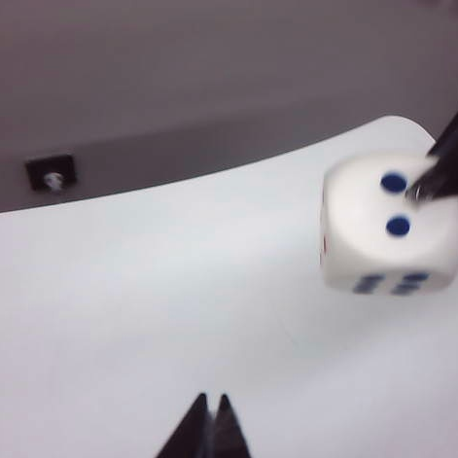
Centering the tool tip on the dice calls for a sideways translation of 8.5 centimeters to the right.
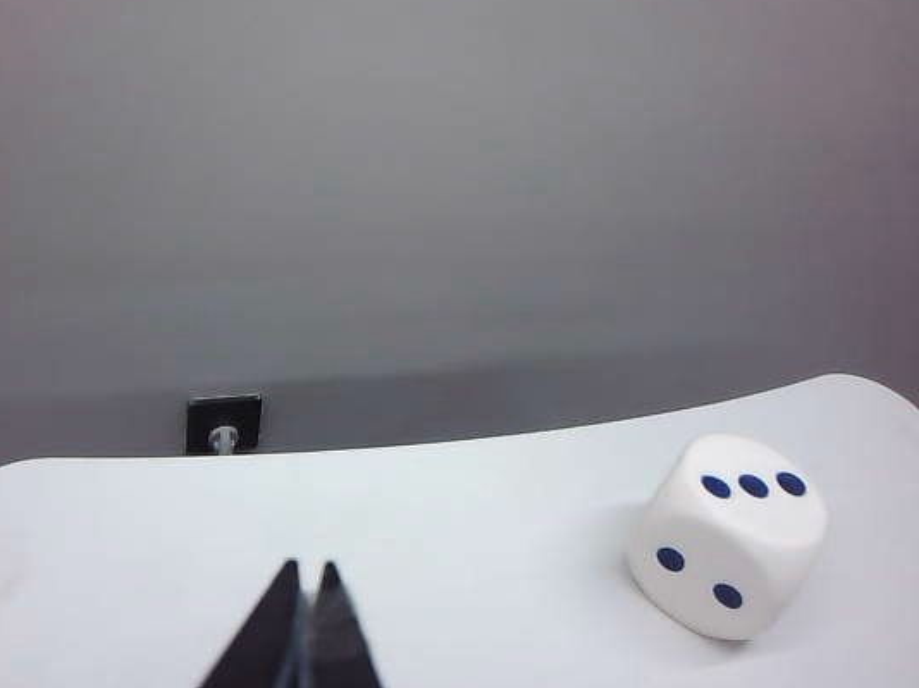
Centering the tool tip on the dice calls for a sideways translation of 18.3 centimeters to the right.
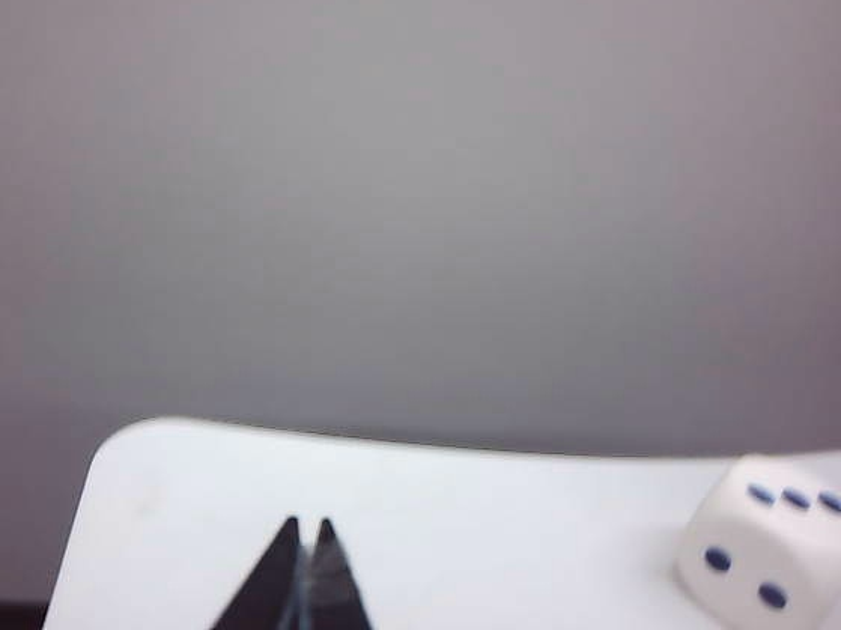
Centering the tool tip on the dice calls for a sideways translation of 22.9 centimeters to the right.
